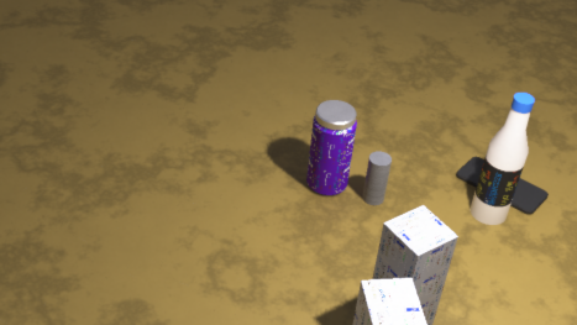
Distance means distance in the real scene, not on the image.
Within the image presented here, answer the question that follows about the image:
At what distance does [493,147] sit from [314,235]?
30.8 centimetres

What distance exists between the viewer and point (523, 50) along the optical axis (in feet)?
5.857

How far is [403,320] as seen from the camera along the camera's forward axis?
37.32 inches

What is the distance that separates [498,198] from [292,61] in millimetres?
563

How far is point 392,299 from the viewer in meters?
0.971

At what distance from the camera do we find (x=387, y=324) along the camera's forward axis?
94.2 cm

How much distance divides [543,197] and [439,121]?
0.256 metres

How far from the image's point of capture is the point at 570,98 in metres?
1.655

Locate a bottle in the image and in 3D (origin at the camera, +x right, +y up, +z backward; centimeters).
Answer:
(503, 164), at (33.0, -0.4, -127.4)

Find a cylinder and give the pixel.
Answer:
(377,178)

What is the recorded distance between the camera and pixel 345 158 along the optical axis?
133.2 cm

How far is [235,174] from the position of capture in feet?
4.611

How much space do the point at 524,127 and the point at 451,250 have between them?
0.292 m

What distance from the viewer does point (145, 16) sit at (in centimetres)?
178.8

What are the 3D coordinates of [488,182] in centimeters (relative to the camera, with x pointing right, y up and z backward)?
(31.6, -3.1, -130.7)

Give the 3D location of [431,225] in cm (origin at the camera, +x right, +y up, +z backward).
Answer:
(18.3, -8.1, -105.5)
